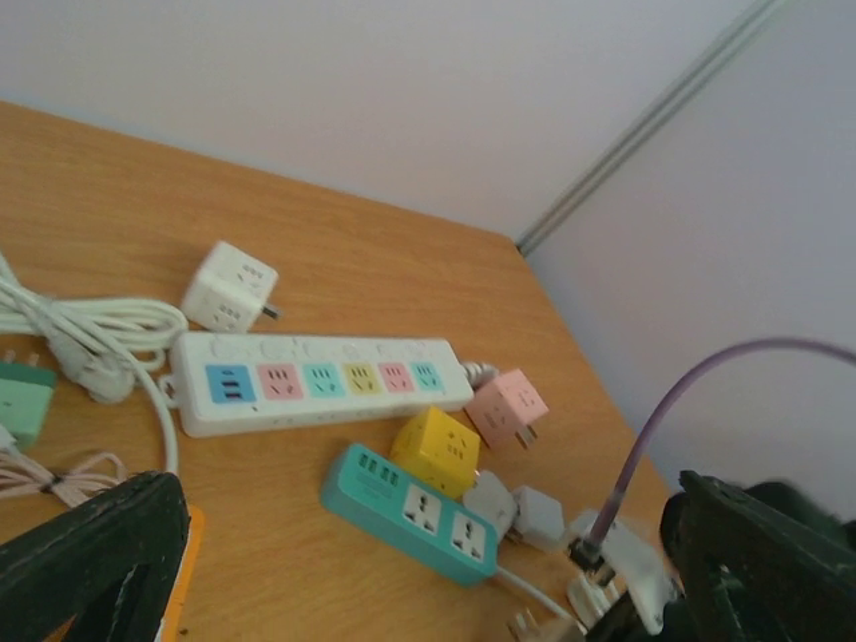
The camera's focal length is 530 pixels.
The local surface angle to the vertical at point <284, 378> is 90°.
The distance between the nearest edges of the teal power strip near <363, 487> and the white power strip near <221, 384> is 30 millimeters.
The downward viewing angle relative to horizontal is 33°.
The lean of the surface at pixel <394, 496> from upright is 90°.
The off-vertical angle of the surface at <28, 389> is 87°.
